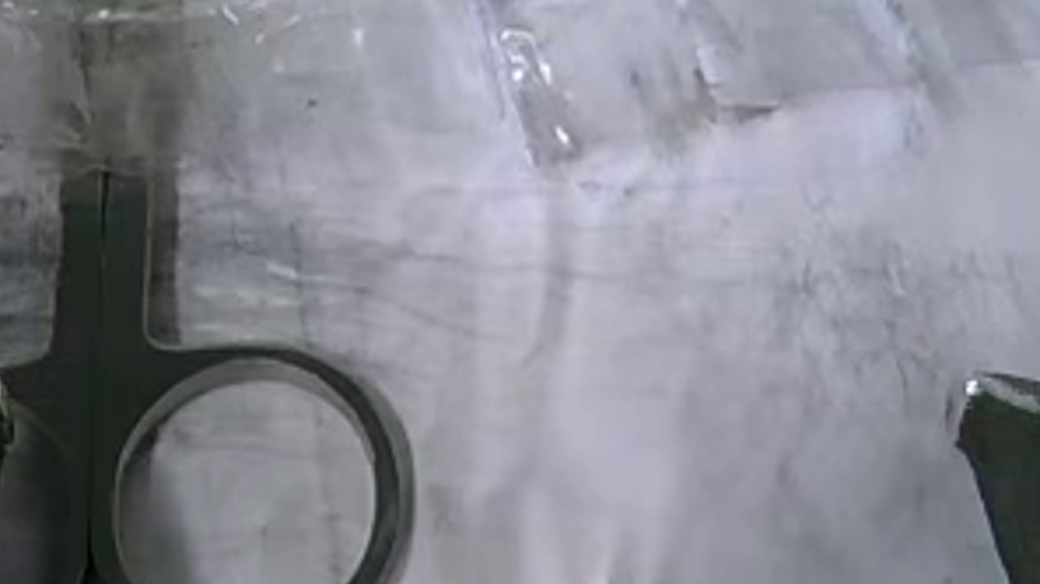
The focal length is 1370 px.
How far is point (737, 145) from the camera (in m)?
0.117
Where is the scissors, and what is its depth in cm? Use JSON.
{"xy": [106, 382], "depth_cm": 10.4}
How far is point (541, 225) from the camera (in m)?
0.114
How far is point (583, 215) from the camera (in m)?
0.115
